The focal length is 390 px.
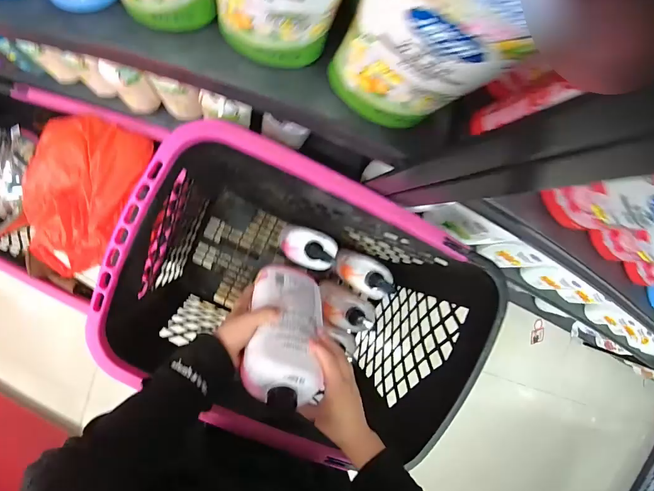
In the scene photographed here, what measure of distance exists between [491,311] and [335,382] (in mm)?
289

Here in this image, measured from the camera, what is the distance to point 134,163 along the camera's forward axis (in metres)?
0.593

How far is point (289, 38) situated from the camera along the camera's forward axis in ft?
0.869

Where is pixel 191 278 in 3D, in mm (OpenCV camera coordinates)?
(-316, 80, 871)

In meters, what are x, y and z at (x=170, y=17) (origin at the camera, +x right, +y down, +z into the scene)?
(-0.124, -0.201, 0.275)

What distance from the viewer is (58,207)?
520 millimetres

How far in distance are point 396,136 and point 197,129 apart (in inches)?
9.97

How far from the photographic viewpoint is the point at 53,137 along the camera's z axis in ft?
1.737

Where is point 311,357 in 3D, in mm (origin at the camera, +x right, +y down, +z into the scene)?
(-15, 132, 449)

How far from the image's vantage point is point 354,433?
427 mm

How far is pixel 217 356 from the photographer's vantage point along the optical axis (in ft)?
1.437

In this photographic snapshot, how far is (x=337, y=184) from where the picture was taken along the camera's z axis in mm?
497

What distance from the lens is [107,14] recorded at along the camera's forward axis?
0.927 ft

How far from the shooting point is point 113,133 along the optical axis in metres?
0.580
